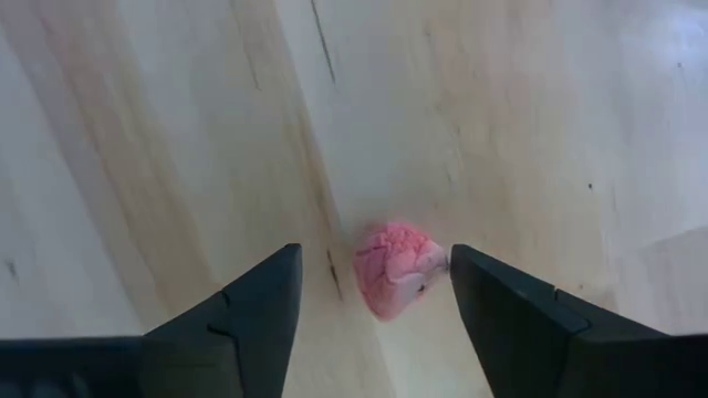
Input: How much should the hand move in the plane perpendicular to the gripper's axis to point right at the pink berry in mm?
Output: Roughly 2 millimeters to the right and 3 millimeters down.
